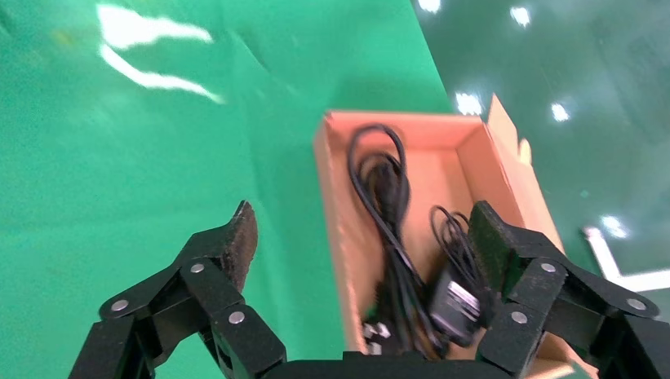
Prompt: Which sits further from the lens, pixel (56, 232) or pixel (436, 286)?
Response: Pixel (436, 286) is the more distant one.

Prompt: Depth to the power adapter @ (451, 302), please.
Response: 30.5 cm or so.

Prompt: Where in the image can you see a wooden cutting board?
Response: I don't see any wooden cutting board in this image.

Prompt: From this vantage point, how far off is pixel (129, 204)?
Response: Somewhere near 27.8 cm.

